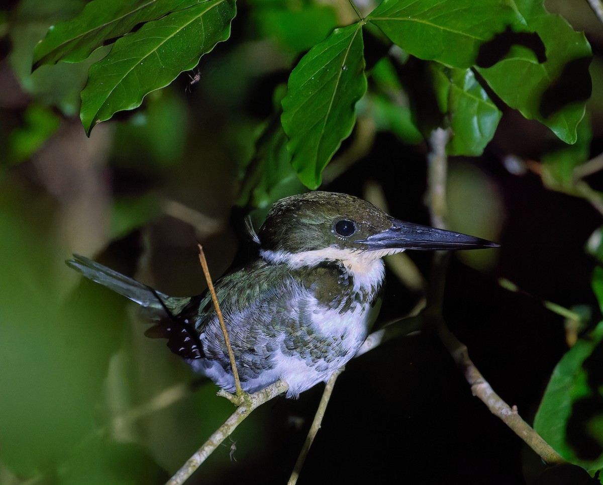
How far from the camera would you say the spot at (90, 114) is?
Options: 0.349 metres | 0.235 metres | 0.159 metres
0.235 metres
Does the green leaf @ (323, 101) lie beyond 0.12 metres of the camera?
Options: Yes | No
Yes
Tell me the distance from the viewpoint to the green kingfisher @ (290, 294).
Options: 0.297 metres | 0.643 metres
0.297 metres
